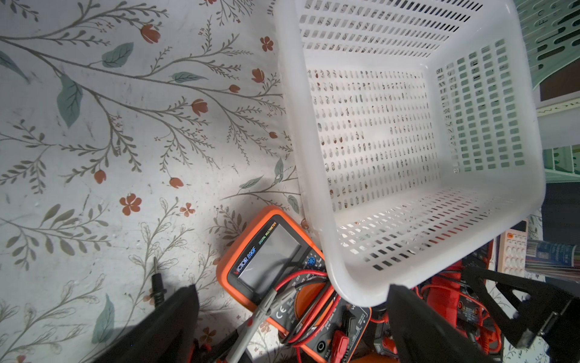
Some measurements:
If the end effector wanted to touch the white perforated basket at column 392, row 141, how should it shift along each of its own axes (metres)? -> right: 0.153, up: 0.001, forward: 0.233
After going 0.2 m forward, am I still short of the orange multimeter at column 273, row 267? -> no
Looking at the gripper, is the orange multimeter at column 273, row 267 off to its left or its right? -> left
